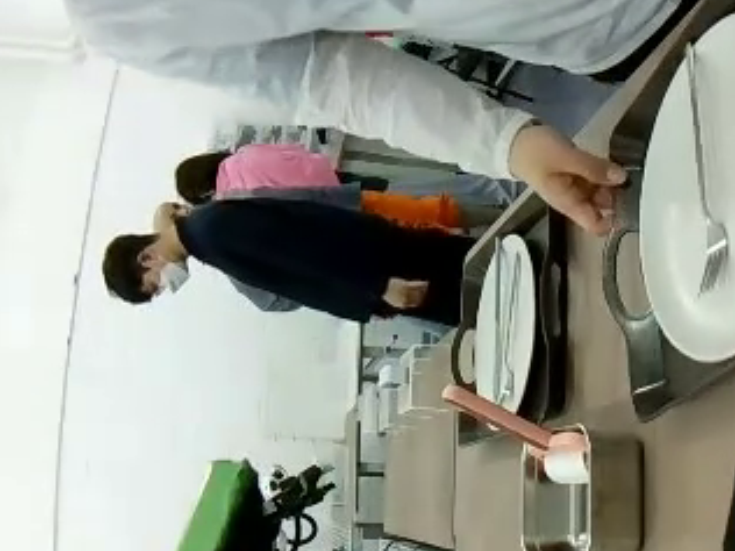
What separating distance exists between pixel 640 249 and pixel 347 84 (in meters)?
0.34

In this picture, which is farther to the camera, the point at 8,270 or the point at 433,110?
the point at 8,270

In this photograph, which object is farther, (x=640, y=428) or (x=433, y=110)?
(x=433, y=110)

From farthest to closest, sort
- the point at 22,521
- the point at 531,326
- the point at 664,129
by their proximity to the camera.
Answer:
the point at 22,521 → the point at 531,326 → the point at 664,129

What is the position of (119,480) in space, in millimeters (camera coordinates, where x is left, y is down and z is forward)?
(1252, 1005, 4026)

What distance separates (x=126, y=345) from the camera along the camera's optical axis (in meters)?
4.17

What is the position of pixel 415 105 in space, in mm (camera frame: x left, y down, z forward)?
(-45, -169, 832)

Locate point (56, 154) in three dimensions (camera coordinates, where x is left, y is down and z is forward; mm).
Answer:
(1684, -626, 4328)

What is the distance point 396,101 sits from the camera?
83.6cm

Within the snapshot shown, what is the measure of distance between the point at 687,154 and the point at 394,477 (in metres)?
2.42

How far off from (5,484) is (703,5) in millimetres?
4080

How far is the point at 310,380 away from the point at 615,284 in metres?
3.67

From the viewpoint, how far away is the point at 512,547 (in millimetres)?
1021

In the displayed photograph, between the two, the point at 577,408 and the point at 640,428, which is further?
the point at 577,408

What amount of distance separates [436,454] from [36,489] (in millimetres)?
2529

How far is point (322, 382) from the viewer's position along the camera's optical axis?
14.371 feet

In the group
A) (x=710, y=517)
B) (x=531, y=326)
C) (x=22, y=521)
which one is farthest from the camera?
(x=22, y=521)

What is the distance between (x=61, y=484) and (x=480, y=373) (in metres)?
3.35

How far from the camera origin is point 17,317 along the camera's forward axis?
408.7 cm

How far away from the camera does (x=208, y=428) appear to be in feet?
13.74

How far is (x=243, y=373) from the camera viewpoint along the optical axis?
14.076 feet

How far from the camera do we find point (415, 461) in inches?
102.01

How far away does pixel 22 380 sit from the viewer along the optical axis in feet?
13.19
